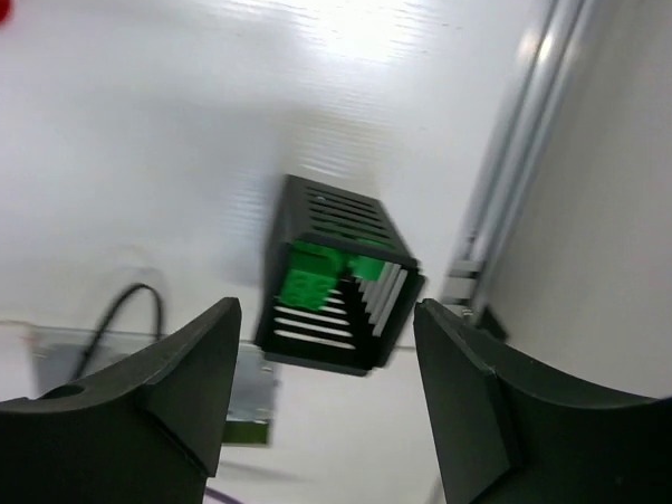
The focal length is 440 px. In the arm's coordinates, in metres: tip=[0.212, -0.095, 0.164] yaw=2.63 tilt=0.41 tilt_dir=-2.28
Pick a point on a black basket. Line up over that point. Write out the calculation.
Black basket: pixel (347, 336)
Spot straight below the gripper: (306, 159)
Gap right in the picture ≈ 0.022 m
Gap up in the picture ≈ -0.102 m
Picture right, in the arm's axes = (cos(yaw), sin(yaw)) = (cos(2.63), sin(2.63)) = (-0.872, 0.490)
Picture up, in the arm's axes = (-sin(yaw), cos(yaw)) = (-0.490, -0.872)
Move = gap right · picture right + gap up · picture up = 0.022 · (-0.872, 0.490) + (-0.102) · (-0.490, -0.872) = (0.031, 0.100) m
Goal = tip + move = (0.212, -0.095) + (0.031, 0.100) = (0.243, 0.005) m
Length of the move = √(0.031² + 0.100²) = 0.105 m
Already lined up (within 0.02 m)? 0.105 ≥ 0.02, so no
